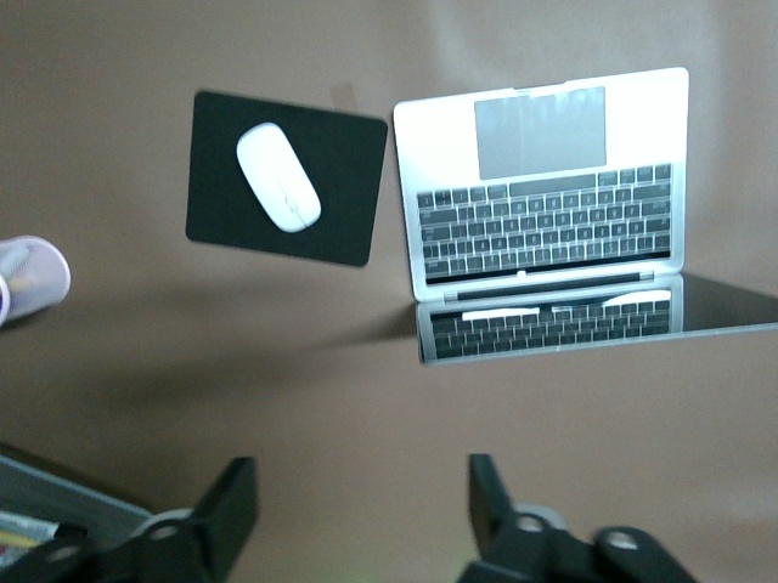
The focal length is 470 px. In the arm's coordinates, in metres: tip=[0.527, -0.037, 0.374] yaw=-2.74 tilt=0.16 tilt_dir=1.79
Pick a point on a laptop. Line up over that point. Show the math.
Laptop: pixel (545, 182)
Where the gripper would land: (393, 270)
Offset right in the image ≈ 0.164 m
Offset up in the image ≈ 0.094 m
Image right, in the arm's axes = (cos(yaw), sin(yaw)) = (cos(-2.74), sin(-2.74)) = (-0.920, -0.391)
Image up, in the arm's axes = (-sin(yaw), cos(yaw)) = (0.391, -0.920)
Move = offset right × image right + offset up × image up = 0.164 × (-0.920, -0.391) + 0.094 × (0.391, -0.920) = (-0.114, -0.151) m
Goal = tip + move = (0.527, -0.037) + (-0.114, -0.151) = (0.413, -0.188) m
Distance to move = √((-0.114)² + (-0.151)²) = 0.189 m
Lined up already (within 0.02 m)? 0.189 ≥ 0.02, so no
